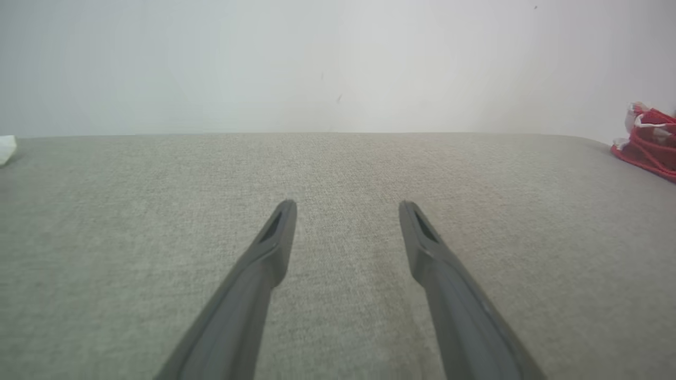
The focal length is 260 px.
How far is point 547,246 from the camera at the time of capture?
0.144 metres

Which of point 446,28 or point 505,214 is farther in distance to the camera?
point 446,28

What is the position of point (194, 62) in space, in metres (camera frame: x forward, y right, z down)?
(0.362, -0.212, -0.204)

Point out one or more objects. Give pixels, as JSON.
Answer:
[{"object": "white scrap", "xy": [5, 150]}]

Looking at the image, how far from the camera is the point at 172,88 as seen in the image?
372mm

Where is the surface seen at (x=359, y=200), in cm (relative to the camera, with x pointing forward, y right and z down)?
(16.1, 1.3, -0.1)

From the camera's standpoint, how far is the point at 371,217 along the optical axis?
0.147 meters

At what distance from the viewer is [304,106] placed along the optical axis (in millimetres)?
448

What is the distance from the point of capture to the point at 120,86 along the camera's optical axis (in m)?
0.349

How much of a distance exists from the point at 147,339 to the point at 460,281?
10.1 centimetres

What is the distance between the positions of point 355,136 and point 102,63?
36.7 cm

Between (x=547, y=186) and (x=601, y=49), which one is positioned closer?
(x=547, y=186)

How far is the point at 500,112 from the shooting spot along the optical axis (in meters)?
0.591

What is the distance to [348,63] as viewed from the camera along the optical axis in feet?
1.412

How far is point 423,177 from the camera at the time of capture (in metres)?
0.198

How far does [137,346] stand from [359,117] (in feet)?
1.557

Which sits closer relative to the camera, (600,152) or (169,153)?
(169,153)

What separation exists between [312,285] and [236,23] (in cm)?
40.5
